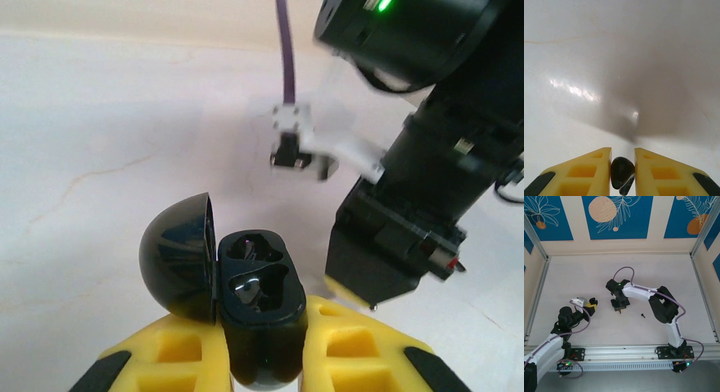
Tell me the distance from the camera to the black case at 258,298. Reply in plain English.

About 3.3 inches.

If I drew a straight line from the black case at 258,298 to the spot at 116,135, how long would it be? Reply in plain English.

Approximately 11.7 inches.

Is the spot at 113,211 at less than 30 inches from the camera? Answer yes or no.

yes

